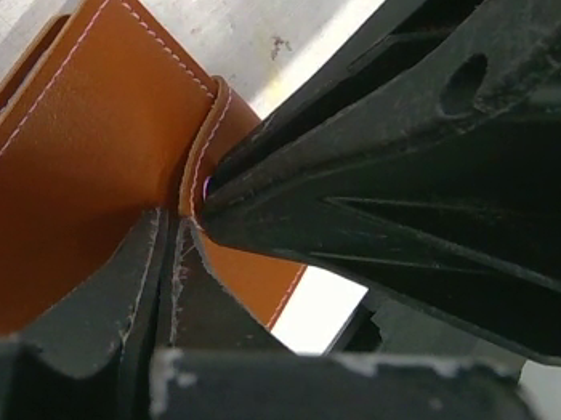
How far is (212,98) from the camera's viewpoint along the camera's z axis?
5.92 inches

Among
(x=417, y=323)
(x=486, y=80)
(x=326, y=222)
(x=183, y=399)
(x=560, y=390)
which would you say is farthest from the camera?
(x=560, y=390)

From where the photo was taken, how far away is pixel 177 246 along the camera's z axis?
0.119 m

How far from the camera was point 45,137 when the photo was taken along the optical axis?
123mm

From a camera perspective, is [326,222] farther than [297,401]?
Yes

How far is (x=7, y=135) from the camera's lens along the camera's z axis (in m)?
0.117

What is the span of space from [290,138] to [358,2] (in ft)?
0.271

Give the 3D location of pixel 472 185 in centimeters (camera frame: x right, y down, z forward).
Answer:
(3.2, -0.4, 11.2)

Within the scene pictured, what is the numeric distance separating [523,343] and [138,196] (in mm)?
84

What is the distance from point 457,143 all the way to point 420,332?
0.641ft

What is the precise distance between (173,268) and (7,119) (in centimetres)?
4.6

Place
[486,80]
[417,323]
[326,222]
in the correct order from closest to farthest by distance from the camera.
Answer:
[486,80]
[326,222]
[417,323]

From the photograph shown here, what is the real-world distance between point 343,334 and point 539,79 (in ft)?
0.610

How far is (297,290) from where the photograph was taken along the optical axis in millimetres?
218

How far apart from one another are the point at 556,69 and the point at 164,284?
0.062 m

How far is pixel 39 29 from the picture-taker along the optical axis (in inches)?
5.07

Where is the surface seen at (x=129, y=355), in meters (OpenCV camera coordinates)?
(-0.017, 0.016, 0.071)

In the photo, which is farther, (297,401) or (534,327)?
(534,327)

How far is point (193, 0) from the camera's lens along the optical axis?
0.509ft

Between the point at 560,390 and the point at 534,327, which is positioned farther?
the point at 560,390

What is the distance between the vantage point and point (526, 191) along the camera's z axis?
0.110 metres

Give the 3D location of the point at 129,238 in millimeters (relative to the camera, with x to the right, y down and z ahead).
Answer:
(-30, 6, 123)

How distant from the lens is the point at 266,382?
0.109 feet
